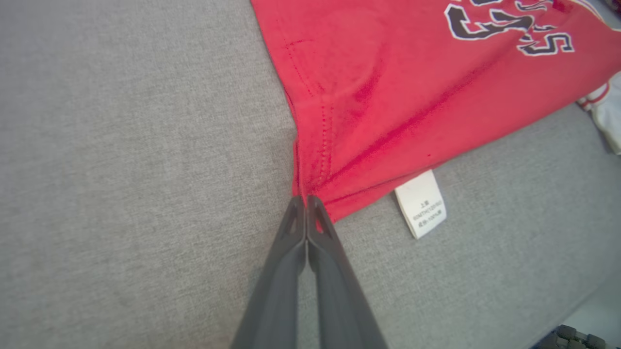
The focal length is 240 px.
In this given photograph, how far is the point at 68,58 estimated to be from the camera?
132 mm

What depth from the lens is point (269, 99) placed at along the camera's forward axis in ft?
0.460

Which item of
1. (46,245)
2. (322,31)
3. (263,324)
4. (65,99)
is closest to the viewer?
(263,324)

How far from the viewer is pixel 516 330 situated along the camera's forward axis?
0.125m

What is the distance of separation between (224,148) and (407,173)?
9.9 cm

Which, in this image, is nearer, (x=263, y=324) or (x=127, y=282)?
(x=263, y=324)

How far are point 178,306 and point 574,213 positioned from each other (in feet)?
0.823

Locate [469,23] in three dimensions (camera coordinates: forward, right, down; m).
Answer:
(0.179, 0.123, -0.113)

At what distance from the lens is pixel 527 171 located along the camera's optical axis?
15.8cm

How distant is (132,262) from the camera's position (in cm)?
10.3

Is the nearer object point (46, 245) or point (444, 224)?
point (46, 245)

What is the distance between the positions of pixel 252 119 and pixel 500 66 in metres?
0.183

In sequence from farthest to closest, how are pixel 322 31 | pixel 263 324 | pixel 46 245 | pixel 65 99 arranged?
pixel 322 31, pixel 65 99, pixel 46 245, pixel 263 324

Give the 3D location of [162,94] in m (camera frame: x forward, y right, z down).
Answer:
(0.132, -0.082, -0.042)

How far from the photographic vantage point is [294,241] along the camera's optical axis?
75 mm

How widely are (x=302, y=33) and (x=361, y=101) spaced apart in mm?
64

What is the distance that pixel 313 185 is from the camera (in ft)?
0.382

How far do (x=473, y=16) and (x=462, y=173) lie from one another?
0.135 m

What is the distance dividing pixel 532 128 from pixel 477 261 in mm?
114

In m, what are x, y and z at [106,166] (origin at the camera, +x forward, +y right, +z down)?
(0.114, -0.099, -0.001)

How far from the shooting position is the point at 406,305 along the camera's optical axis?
4.61 inches

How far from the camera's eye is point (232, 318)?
103mm

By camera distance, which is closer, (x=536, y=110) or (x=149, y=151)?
(x=149, y=151)
